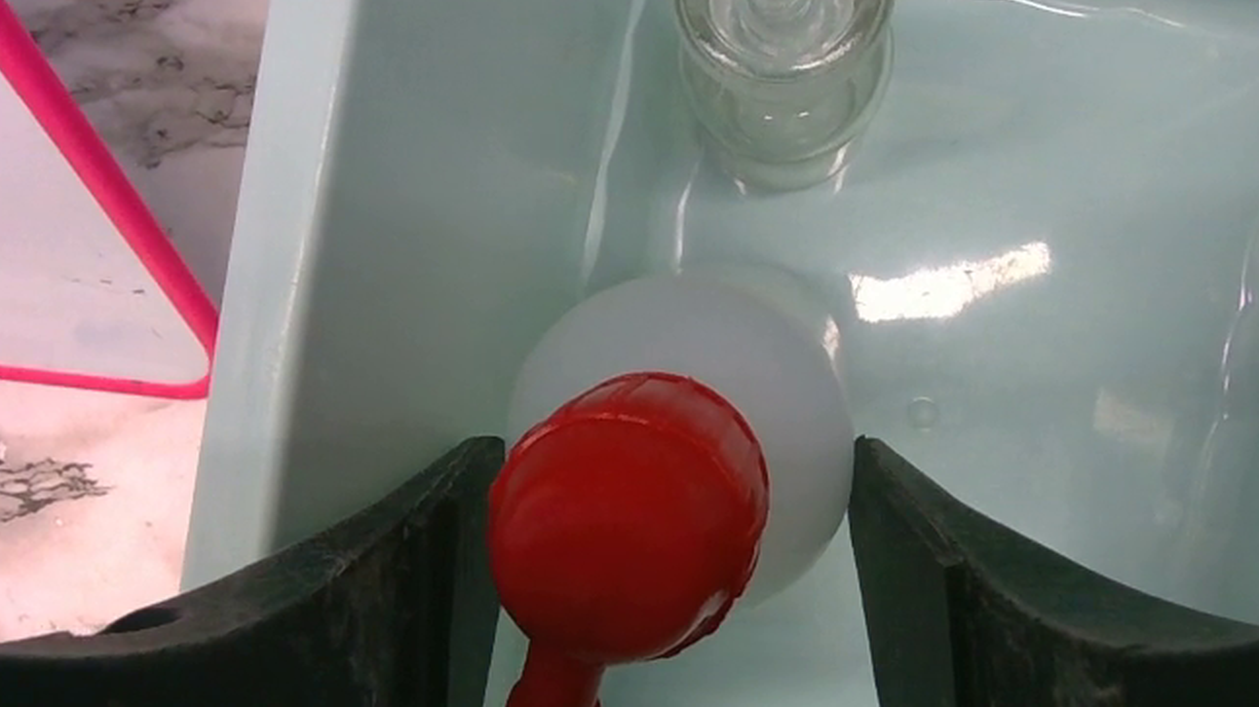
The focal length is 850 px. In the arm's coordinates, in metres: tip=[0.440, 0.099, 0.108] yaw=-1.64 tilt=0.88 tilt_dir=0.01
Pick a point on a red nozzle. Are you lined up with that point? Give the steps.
Red nozzle: at (632, 482)
Going straight down, the gripper lands at: (678, 456)
Gap right in the picture ≈ 0.004 m
Gap up in the picture ≈ 0.004 m
Picture right, in the arm's axes = (cos(yaw), sin(yaw)) = (cos(-1.64), sin(-1.64)) = (-0.069, -0.998)
Picture up, in the arm's axes = (-sin(yaw), cos(yaw)) = (0.998, -0.069)
Move = gap right * picture right + gap up * picture up = 0.004 * (-0.069, -0.998) + 0.004 * (0.998, -0.069) = (0.004, -0.004) m
New position = tip + move = (0.440, 0.099) + (0.004, -0.004) = (0.444, 0.095) m
Distance to move = sqrt(0.004^2 + (-0.004)^2) = 0.006 m
Lined up (within 0.02 m)? 0.006 < 0.02, so yes
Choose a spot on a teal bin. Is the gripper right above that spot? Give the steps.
Teal bin: at (1160, 252)
Going straight down, the gripper lands at: (678, 456)
Gap right in the picture ≈ 0.116 m
Gap up in the picture ≈ 0.043 m
Picture right, in the arm's axes = (cos(yaw), sin(yaw)) = (cos(-1.64), sin(-1.64)) = (-0.069, -0.998)
Picture up, in the arm's axes = (-sin(yaw), cos(yaw)) = (0.998, -0.069)
Move = gap right * picture right + gap up * picture up = 0.116 * (-0.069, -0.998) + 0.043 * (0.998, -0.069) = (0.035, -0.119) m
New position = tip + move = (0.440, 0.099) + (0.035, -0.119) = (0.475, -0.020) m
Distance to move = sqrt(0.035^2 + (-0.119)^2) = 0.124 m
Lined up (within 0.02 m)? 0.124 >= 0.02, so no
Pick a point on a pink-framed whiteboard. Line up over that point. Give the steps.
Pink-framed whiteboard: at (39, 291)
Going straight down, the gripper lands at: (678, 456)
Gap right in the picture ≈ -0.152 m
Gap up in the picture ≈ 0.034 m
Picture right, in the arm's axes = (cos(yaw), sin(yaw)) = (cos(-1.64), sin(-1.64)) = (-0.069, -0.998)
Picture up, in the arm's axes = (-sin(yaw), cos(yaw)) = (0.998, -0.069)
Move = gap right * picture right + gap up * picture up = -0.152 * (-0.069, -0.998) + 0.034 * (0.998, -0.069) = (0.044, 0.149) m
New position = tip + move = (0.440, 0.099) + (0.044, 0.149) = (0.484, 0.248) m
Distance to move = sqrt(0.044^2 + 0.149^2) = 0.155 m
Lined up before the move (within 0.02 m)? 0.155 >= 0.02, so no
